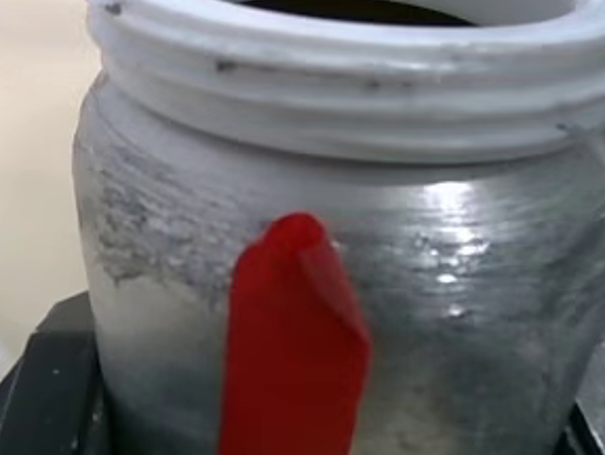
Say the depth of the spot at (180,116). Answer in a sentence. It's roughly 0.057 metres from the lens.
I want to know how far the spot at (47,380) is from the camera. Tell me briefly. Looks like 0.068 metres.
What is the depth value of the spot at (397,348)? Tell me briefly. 0.057 metres, roughly.
camera to the spot at (201,371) distance pls
Tell me briefly. 0.060 metres from the camera.
How far off is the spot at (262,106) from whoever took this picture? Answer in a sentence. Its depth is about 0.054 metres.
Q: distance between the spot at (47,380) and the spot at (201,371)? Answer in a sentence. I'd say 0.016 metres.
How far away from the viewer does the spot at (142,295) sit? Tell me briefly. Somewhere near 0.061 metres.
